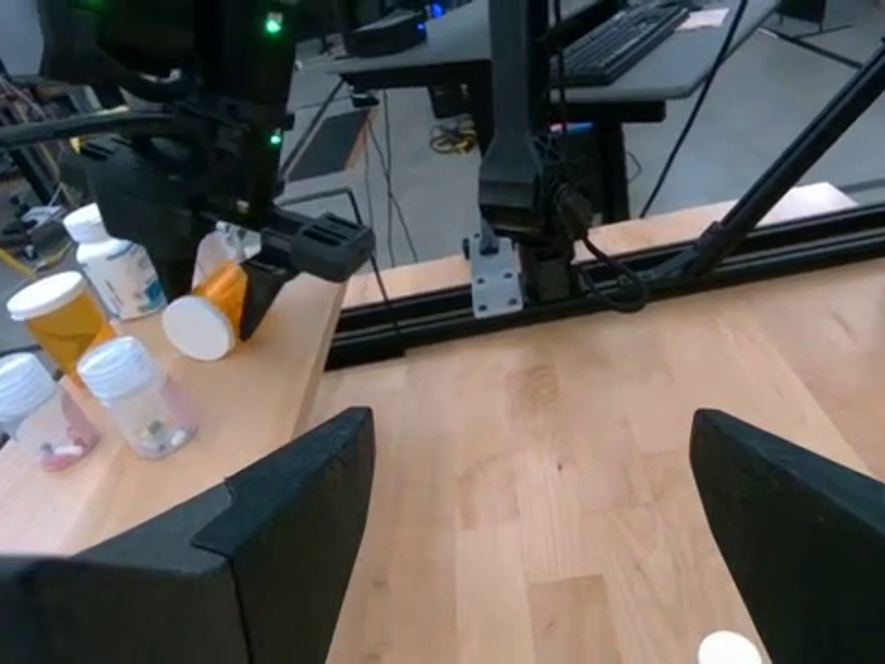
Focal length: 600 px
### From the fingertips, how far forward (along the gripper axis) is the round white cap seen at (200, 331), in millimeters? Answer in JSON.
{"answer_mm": 261}

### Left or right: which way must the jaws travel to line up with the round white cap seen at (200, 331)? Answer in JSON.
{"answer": "left"}

